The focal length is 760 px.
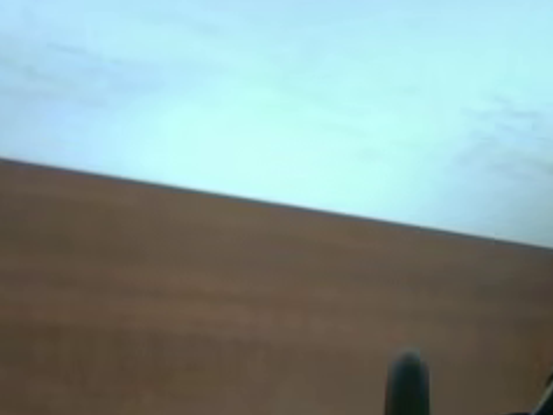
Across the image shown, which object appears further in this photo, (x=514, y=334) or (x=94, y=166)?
(x=514, y=334)

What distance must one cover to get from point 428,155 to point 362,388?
228 millimetres

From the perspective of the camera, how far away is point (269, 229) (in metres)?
0.76

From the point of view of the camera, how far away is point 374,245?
31.00 inches

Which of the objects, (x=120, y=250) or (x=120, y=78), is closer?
(x=120, y=78)

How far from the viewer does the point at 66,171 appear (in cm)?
72.1

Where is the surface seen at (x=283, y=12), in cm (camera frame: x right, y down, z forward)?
(0.8, -14.2, 57.4)

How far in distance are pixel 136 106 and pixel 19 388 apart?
0.24 metres

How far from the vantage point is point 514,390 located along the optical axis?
29.21 inches

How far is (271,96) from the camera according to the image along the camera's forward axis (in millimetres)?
648

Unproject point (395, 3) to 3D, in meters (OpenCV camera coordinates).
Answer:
(0.089, -0.151, 0.565)

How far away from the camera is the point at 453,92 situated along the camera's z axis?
64.4cm

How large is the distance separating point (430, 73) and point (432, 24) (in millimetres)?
53

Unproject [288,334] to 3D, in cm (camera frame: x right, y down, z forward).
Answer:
(1.2, 11.6, 69.6)

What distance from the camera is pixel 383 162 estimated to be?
28.51 inches

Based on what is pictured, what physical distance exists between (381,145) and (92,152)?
0.832 feet

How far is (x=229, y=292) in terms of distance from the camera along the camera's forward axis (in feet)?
2.30

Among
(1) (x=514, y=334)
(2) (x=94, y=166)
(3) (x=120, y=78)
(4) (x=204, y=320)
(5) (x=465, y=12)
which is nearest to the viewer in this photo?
(5) (x=465, y=12)

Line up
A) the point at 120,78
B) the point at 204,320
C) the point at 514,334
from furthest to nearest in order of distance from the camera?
1. the point at 514,334
2. the point at 204,320
3. the point at 120,78

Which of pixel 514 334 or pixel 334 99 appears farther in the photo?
pixel 514 334

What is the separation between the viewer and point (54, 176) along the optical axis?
2.343 feet

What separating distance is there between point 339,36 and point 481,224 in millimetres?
328

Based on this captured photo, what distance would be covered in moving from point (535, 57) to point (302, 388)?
0.35 meters
